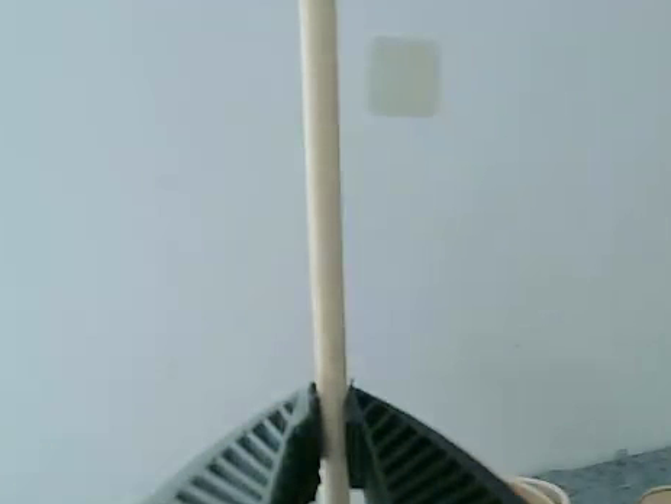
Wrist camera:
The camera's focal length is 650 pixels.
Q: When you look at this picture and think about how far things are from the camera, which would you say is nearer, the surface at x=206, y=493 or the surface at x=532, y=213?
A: The surface at x=206, y=493 is nearer the lens.
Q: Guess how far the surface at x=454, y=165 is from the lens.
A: Approximately 0.515 meters.
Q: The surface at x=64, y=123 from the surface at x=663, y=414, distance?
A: It's about 0.572 meters.
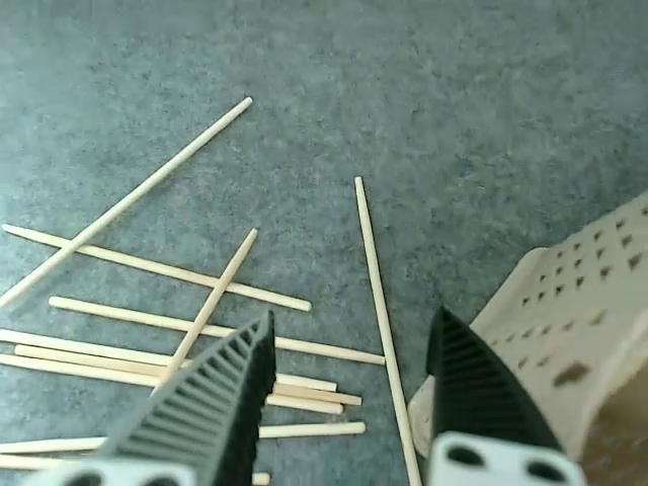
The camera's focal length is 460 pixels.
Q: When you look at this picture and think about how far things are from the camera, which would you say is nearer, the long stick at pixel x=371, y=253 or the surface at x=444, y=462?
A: The surface at x=444, y=462 is nearer the lens.
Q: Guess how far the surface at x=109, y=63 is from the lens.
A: Approximately 0.307 meters.
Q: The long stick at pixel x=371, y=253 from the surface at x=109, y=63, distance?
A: It's about 0.216 meters.
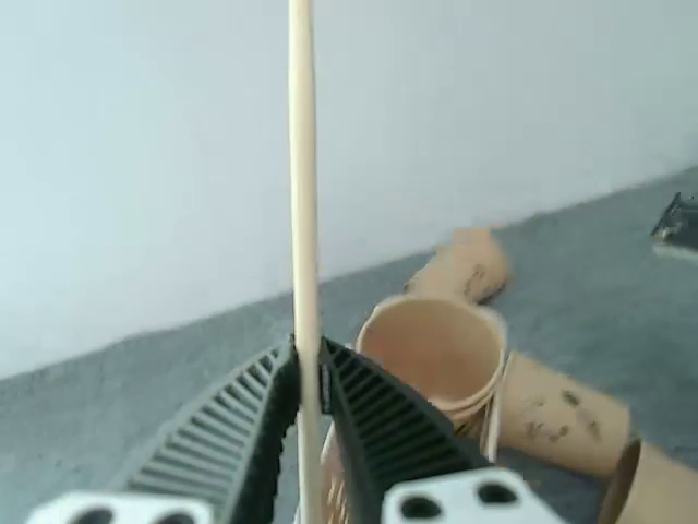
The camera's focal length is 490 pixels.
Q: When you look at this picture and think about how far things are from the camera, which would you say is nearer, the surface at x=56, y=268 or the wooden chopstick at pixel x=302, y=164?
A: The wooden chopstick at pixel x=302, y=164 is nearer the lens.
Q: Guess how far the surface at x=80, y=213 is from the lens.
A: Approximately 0.469 meters.
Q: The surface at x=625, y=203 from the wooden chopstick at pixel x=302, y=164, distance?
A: It's about 0.604 meters.
